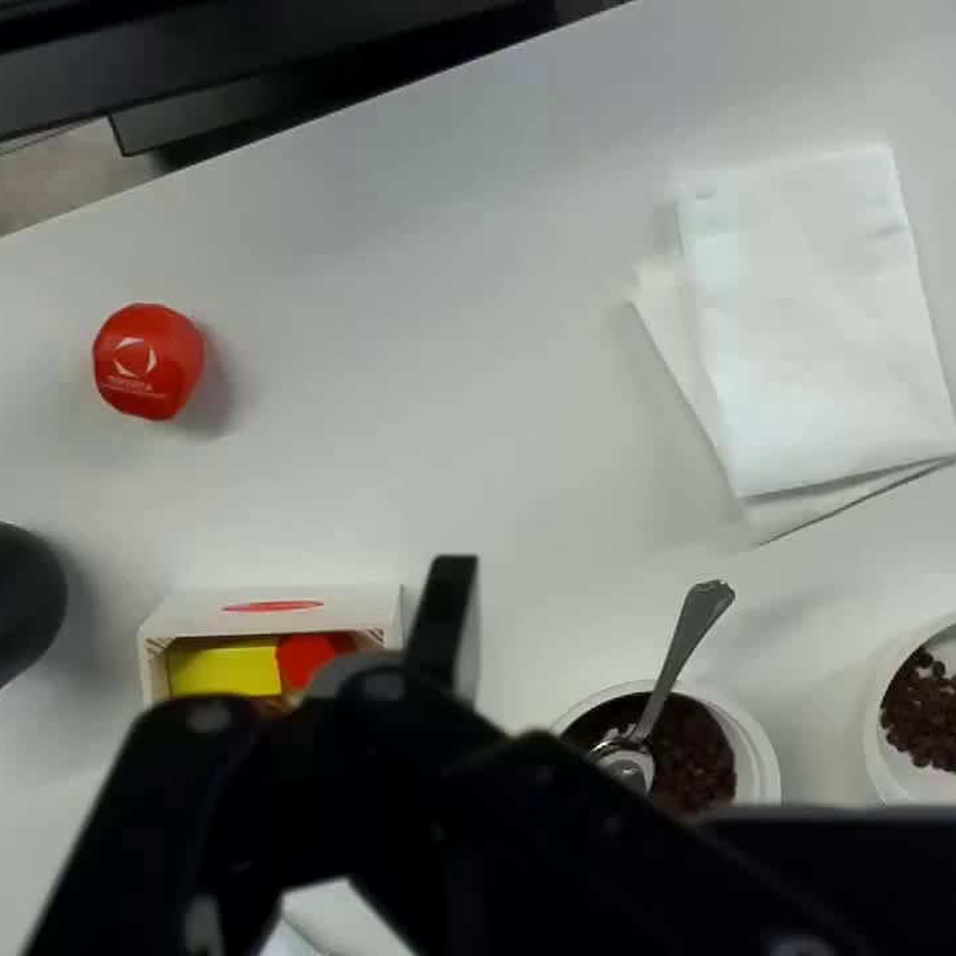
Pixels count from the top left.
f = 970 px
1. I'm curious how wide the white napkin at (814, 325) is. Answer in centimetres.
15.1 cm
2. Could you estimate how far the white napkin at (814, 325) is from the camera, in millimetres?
545 mm
